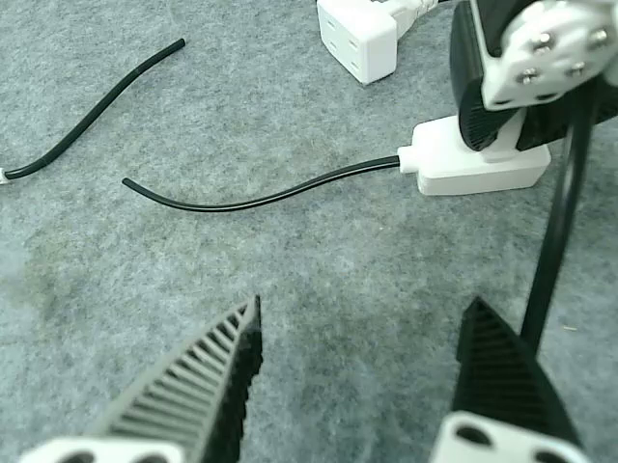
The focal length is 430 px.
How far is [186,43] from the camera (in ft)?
0.86

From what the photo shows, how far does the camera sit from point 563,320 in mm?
154

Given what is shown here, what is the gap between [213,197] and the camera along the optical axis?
0.677ft

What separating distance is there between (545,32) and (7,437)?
0.729 ft

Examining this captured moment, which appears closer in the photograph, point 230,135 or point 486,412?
point 486,412

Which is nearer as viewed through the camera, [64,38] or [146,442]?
[146,442]

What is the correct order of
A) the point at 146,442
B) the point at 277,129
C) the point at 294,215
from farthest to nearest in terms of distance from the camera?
the point at 277,129
the point at 294,215
the point at 146,442

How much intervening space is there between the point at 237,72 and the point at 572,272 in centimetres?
19.0

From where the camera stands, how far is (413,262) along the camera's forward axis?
0.17 metres

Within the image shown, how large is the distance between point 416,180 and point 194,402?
5.42 inches

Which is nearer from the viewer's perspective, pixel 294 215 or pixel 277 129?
pixel 294 215

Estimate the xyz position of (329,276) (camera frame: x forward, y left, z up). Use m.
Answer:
(0.178, -0.009, -0.018)

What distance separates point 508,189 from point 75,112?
233 mm

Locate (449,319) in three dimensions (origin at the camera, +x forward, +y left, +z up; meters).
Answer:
(0.161, -0.052, -0.032)

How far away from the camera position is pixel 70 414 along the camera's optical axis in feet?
0.56

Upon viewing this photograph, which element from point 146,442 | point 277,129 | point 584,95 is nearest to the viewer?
point 146,442

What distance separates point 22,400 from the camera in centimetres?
17.7

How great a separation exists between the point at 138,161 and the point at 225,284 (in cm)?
8.8

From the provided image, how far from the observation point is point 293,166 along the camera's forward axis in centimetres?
20.6

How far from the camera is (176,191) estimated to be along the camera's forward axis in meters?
0.21

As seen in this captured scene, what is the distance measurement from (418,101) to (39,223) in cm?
19.6

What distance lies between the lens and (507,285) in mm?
163

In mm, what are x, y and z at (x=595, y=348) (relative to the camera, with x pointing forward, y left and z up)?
(148, -97, -39)
